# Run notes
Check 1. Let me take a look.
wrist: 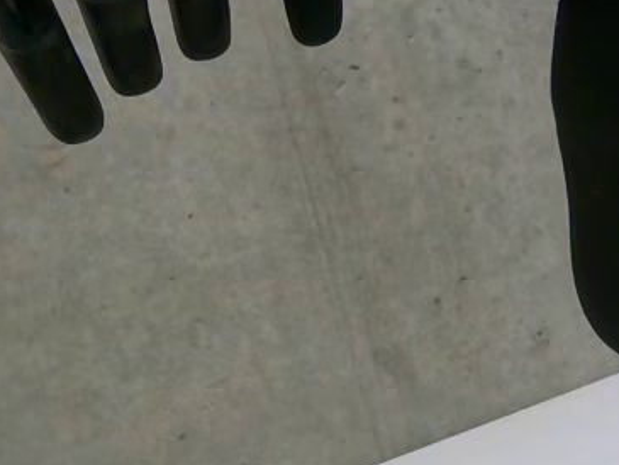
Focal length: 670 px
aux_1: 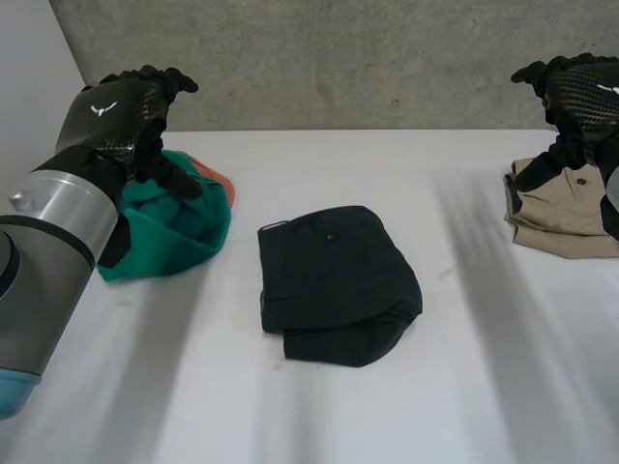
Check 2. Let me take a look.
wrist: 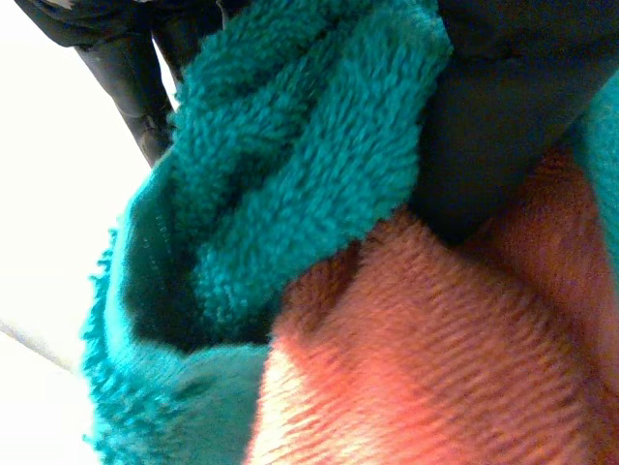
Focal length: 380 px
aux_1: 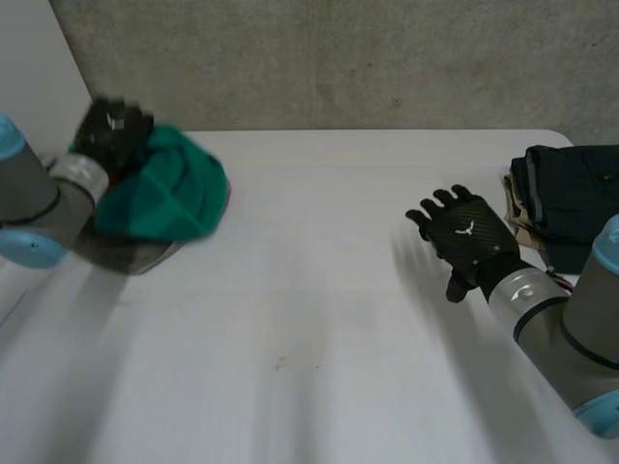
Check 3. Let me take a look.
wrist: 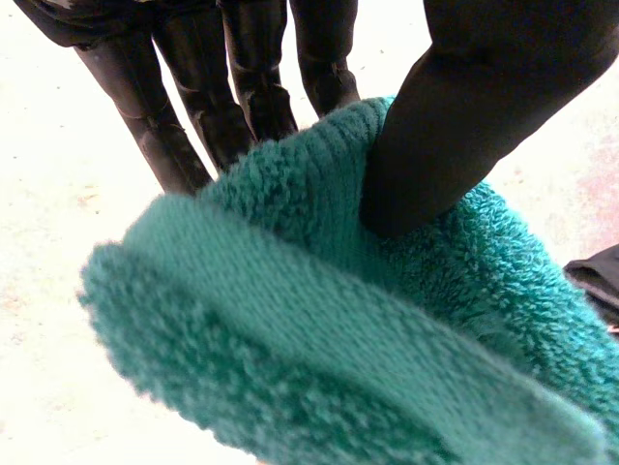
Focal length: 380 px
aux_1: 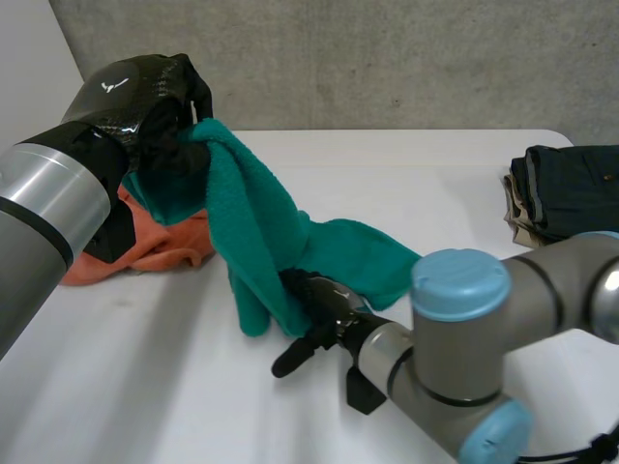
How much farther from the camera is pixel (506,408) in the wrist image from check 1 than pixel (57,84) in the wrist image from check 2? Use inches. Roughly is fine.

12 inches

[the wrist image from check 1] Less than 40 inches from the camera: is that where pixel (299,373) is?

Yes

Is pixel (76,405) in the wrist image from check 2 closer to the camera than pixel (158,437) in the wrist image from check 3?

Yes

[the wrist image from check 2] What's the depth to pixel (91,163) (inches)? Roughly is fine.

Approximately 18 inches

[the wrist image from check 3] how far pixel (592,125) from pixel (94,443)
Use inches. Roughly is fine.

Approximately 55 inches

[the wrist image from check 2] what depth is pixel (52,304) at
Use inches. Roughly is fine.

Approximately 17 inches

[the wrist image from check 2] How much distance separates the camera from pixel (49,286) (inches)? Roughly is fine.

Approximately 17 inches

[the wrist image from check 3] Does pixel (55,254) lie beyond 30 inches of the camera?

No

